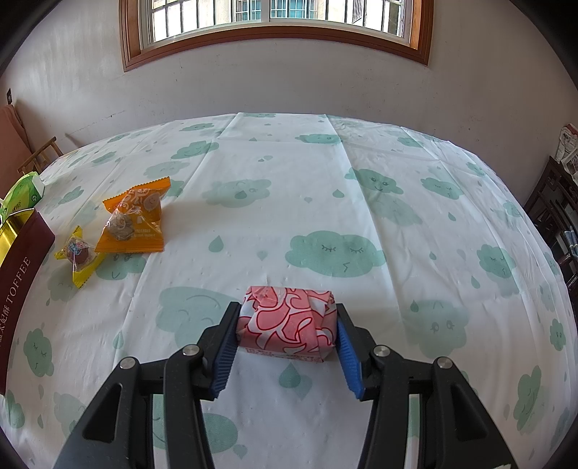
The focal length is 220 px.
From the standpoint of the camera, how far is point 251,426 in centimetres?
8.5

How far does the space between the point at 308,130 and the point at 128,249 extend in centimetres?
30.0

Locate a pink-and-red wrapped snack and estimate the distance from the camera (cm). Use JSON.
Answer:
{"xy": [289, 321], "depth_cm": 9.8}

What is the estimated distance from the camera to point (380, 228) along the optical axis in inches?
6.86

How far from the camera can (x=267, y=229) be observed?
17.1 cm

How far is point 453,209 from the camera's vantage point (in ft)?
0.65

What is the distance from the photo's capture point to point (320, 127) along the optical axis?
12.81 inches

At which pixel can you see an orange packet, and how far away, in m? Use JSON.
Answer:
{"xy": [136, 220], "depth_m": 0.148}

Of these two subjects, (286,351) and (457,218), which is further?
(457,218)

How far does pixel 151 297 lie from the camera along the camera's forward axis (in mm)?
129

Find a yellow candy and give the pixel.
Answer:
(80, 253)

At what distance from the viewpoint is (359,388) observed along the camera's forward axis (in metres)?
0.06

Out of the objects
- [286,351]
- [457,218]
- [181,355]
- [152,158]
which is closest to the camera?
[181,355]

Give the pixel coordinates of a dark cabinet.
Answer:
(556, 217)

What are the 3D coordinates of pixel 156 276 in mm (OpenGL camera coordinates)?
(-93, -20, -140)

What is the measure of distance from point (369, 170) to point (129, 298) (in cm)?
27.0

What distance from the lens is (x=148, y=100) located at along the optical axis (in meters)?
0.82

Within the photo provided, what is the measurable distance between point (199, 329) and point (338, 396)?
0.286ft

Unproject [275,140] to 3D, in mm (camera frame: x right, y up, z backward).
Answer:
(-14, 151, -282)

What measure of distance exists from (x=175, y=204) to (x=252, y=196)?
0.248 feet

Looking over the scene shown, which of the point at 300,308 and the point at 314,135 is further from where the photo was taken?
the point at 314,135
